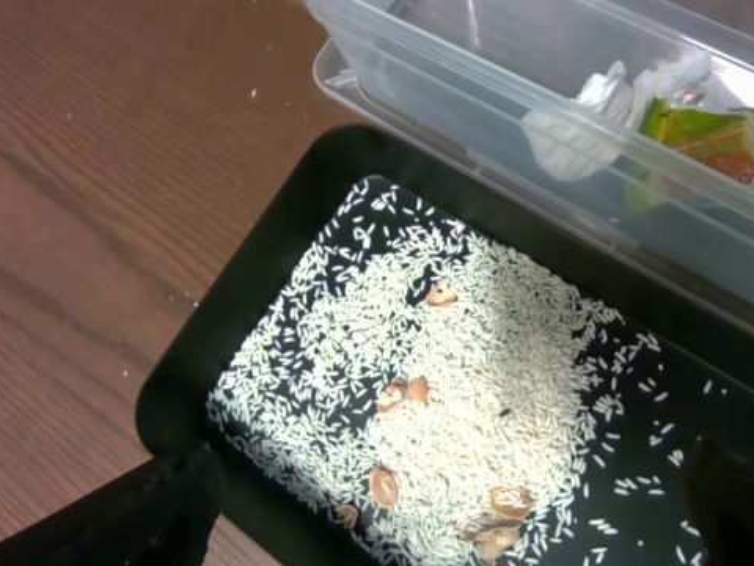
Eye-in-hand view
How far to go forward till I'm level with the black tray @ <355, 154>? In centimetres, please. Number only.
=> 20.6
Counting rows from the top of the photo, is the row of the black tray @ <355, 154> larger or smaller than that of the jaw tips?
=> smaller
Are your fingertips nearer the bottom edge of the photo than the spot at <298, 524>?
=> no
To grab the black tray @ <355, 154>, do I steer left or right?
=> left
